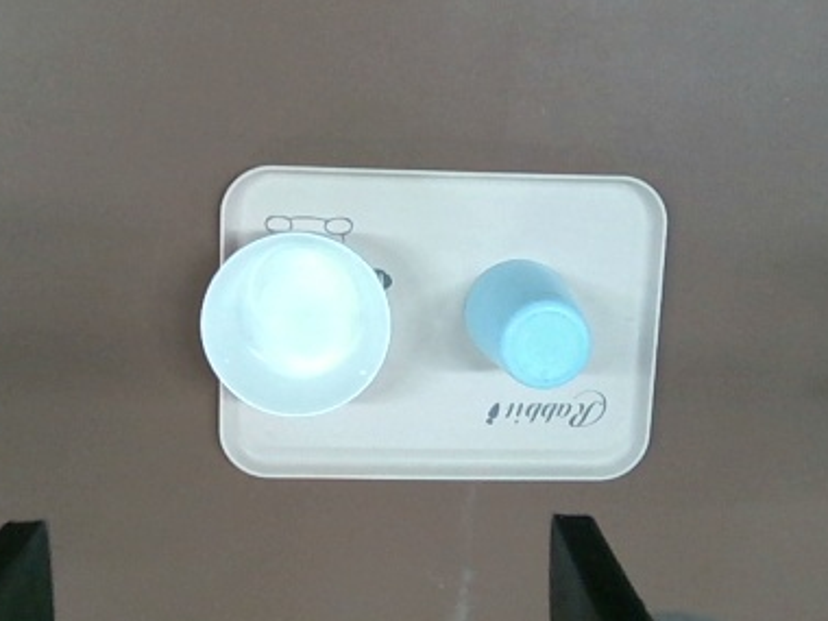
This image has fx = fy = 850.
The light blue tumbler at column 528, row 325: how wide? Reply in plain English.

About 0.070 m across.

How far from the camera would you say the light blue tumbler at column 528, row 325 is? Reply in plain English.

Its depth is about 0.510 m.

